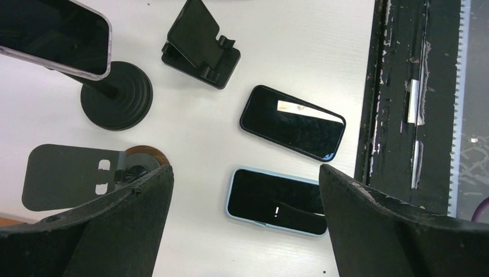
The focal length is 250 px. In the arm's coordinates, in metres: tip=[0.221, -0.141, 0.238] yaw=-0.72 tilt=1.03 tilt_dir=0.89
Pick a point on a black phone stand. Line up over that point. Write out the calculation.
Black phone stand: pixel (117, 96)
Spot straight below the gripper: (258, 173)
Gap right in the image: about -0.215 m
Gap up in the image: about 0.120 m
Image right, in the arm's axes = (cos(yaw), sin(yaw)) = (cos(-0.72), sin(-0.72)) = (0.752, -0.659)
Image up, in the arm's axes = (-sin(yaw), cos(yaw)) = (0.659, 0.752)
Move = gap right * image right + gap up * image up = -0.215 * (0.752, -0.659) + 0.120 * (0.659, 0.752) = (-0.083, 0.232) m
Goal = tip + move = (0.221, -0.141) + (-0.083, 0.232) = (0.138, 0.091) m
Length of the move = sqrt((-0.083)^2 + 0.232^2) = 0.246 m
Lined up before the move (within 0.02 m)? 0.246 >= 0.02, so no
